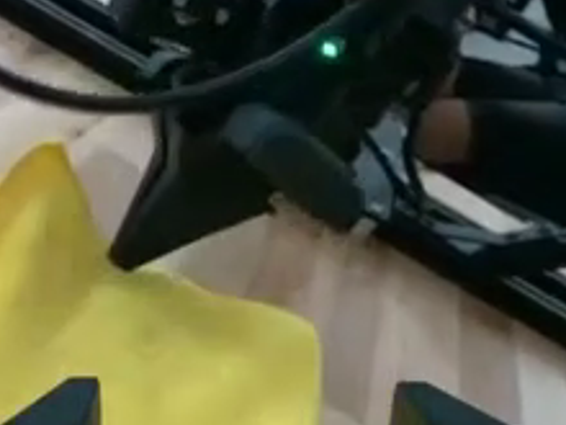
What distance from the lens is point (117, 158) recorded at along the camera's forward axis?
0.500 metres

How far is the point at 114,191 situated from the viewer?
1.538ft

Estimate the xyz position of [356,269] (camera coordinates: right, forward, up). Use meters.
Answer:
(0.045, 0.539, -0.037)

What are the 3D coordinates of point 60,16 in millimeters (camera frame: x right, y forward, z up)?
(-158, 585, 138)

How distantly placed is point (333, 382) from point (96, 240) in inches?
5.57

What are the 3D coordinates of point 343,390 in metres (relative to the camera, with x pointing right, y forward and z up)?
(0.030, 0.428, -0.091)

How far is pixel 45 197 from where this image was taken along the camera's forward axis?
38.0 cm

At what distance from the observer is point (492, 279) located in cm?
59.2

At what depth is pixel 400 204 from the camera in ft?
1.934

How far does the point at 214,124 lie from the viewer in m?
0.344

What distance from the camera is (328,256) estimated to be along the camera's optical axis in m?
0.536

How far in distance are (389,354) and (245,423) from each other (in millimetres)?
148

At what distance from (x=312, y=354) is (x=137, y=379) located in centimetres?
9.5

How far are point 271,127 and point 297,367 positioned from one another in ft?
0.404

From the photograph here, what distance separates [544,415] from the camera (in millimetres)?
513

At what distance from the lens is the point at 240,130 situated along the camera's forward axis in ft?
1.102
